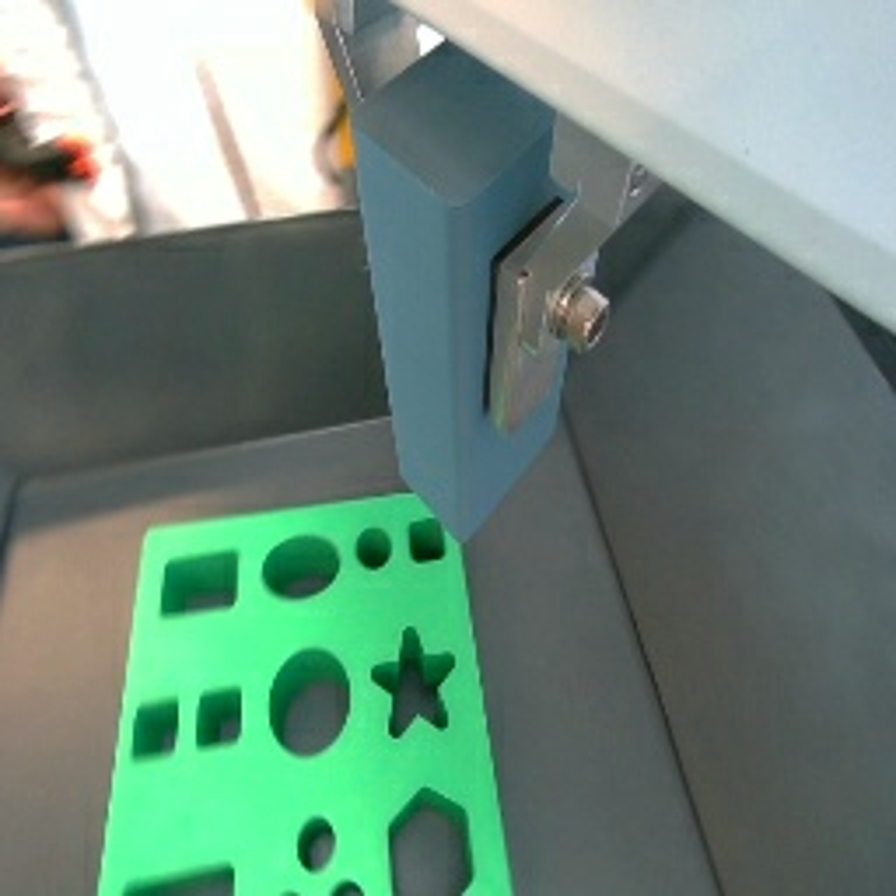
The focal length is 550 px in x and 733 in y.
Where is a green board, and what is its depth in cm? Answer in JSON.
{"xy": [302, 701], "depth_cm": 39.5}
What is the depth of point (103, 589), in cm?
42.7
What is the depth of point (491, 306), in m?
0.132
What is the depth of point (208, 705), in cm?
35.6
